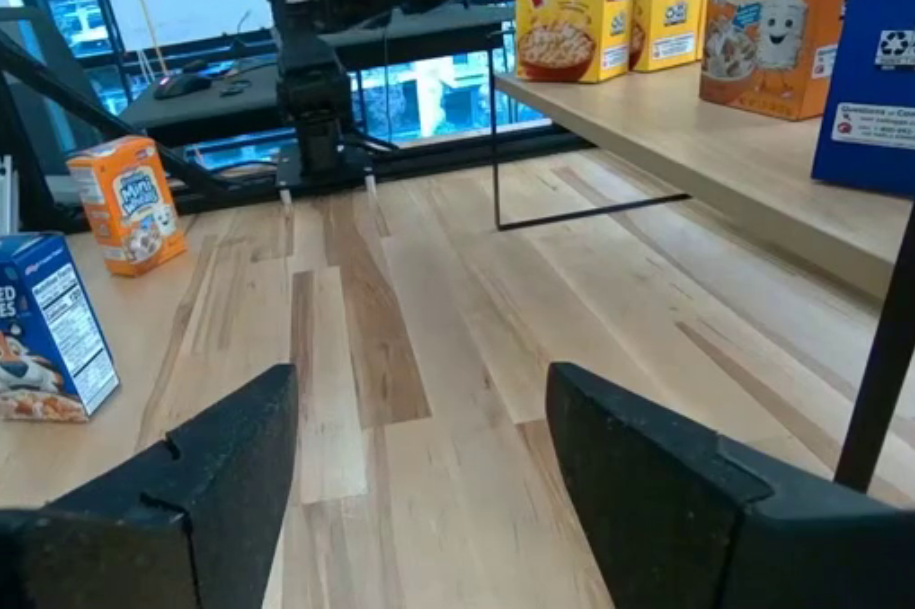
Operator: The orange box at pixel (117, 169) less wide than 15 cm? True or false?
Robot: True.
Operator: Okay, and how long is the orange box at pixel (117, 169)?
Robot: 12.9 cm.
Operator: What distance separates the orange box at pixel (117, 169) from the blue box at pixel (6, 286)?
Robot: 23.9 cm.
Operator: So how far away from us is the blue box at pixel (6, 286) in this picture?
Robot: 34.4 cm.
